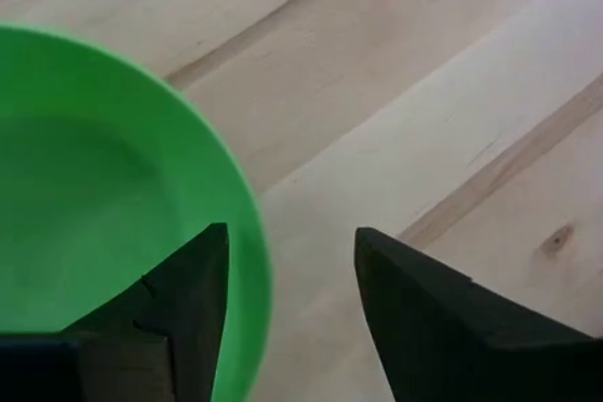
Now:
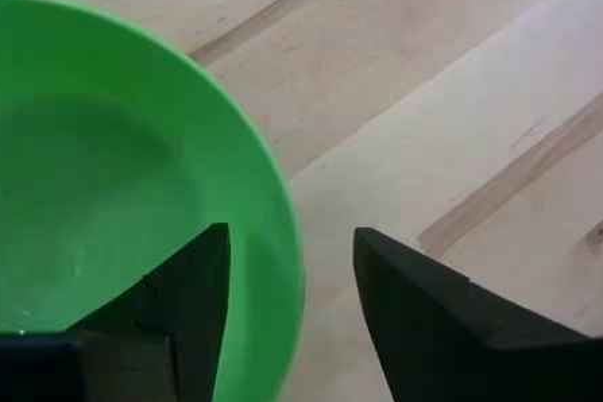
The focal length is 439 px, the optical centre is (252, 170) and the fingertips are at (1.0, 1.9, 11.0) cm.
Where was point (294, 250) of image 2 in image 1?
[267, 259]
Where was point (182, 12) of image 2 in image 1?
[161, 37]
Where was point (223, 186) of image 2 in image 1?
[198, 200]
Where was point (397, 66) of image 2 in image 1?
[366, 85]
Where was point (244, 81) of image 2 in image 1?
[221, 101]
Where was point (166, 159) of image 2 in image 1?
[146, 175]
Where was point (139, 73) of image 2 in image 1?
[121, 94]
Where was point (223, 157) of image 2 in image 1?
[200, 172]
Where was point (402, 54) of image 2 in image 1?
[373, 73]
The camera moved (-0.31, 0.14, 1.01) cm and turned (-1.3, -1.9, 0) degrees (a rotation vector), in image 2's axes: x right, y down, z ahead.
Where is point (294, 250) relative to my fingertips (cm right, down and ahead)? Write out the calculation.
In image 1: (267, 259)
Lens distortion: small, but the shift is too small to rely on once the turn is undone
Depth ≈ 12.6 cm
Right of the camera = (x − centre x) × depth / focal length = (294 − 252) × 12.6 / 439 = 1.2 cm
Down from the camera = (y − centre y) × depth / focal length = (250 − 170) × 12.6 / 439 = 2.3 cm
Offset = (right, down, depth) − fingertips = (1.2, 2.3, 12.6) − (1.0, 1.9, 11.0) = (0.2, 0.4, 1.6) cm
Would the fingertips close on that exact spot? maybe
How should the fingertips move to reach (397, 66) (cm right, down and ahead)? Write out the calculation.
In image 1: (366, 85)
Lens distortion: small
With the camera's turn undone = (366, 85) rotated by (1.3, 1.9, 0) degrees = (382, 74)
Disparity in x = 382 − 397 = -15 px
Pixels from centre = 382 − 252 = 130 px
Depth = (focal length × move right − pixels from centre × move ahead) / disparity = (439 × (-0.31) − 130 × 1.01) / (-15) = (-136.09 − 131.3) / (-15) = -267.39 / (-15) = 17.8 cm
Right of the camera = (x − centre x) × depth / focal length = (397 − 252) × 17.8 / 439 = 5.9 cm
Down from the camera = (y − centre y) × depth / focal length = (66 − 170) × 17.8 / 439 = -4.2 cm
Offset = (right, down, depth) − fingertips = (5.9, -4.2, 17.8) − (1.0, 1.9, 11.0) = (4.9, -6.1, 6.8) cm
Would the fingertips close on that exact spot? no
